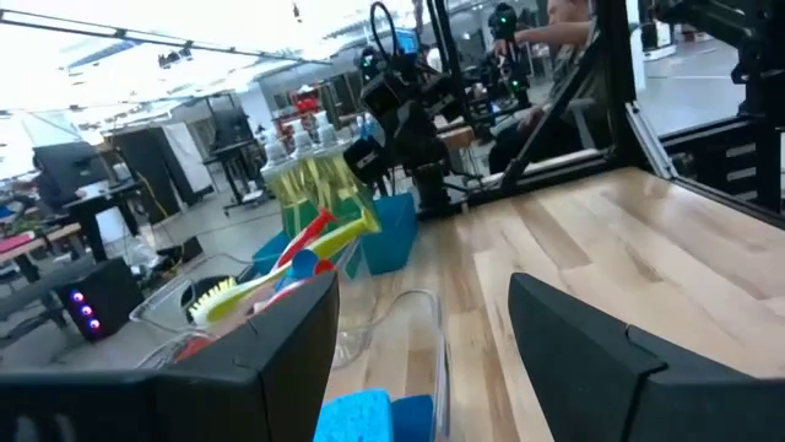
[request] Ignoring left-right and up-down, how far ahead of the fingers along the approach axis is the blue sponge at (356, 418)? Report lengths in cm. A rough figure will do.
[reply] 12 cm
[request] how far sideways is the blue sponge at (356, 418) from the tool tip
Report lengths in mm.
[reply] 38 mm left
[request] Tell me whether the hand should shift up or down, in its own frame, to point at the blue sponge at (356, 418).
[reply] down
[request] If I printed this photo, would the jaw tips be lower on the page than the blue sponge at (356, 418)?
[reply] no
